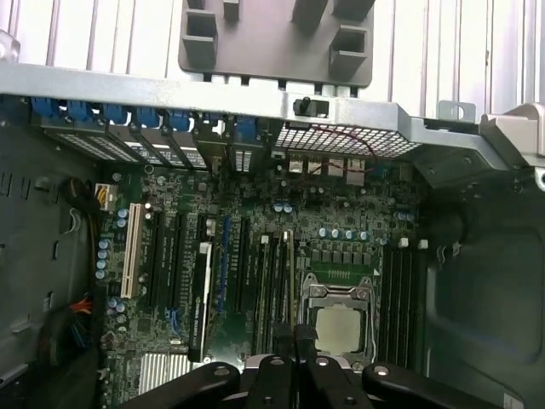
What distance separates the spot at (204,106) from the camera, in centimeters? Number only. 18.0
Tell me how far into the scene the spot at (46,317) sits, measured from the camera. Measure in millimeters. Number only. 249
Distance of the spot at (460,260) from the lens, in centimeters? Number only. 29.7
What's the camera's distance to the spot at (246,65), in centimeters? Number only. 35.4
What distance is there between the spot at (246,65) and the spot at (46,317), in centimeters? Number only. 29.2
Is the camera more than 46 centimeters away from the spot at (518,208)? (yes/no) No
